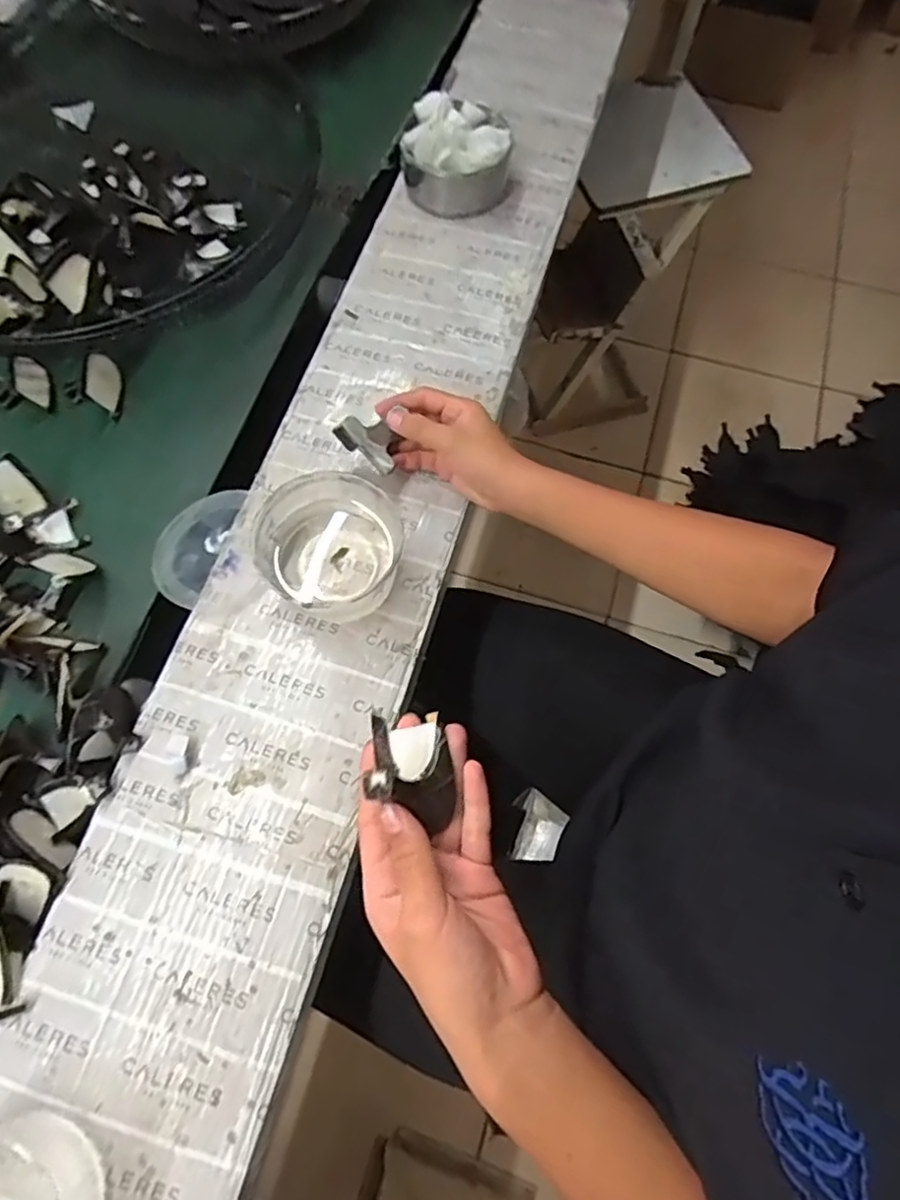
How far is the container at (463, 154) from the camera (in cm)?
69.9
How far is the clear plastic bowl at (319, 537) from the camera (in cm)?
53.5
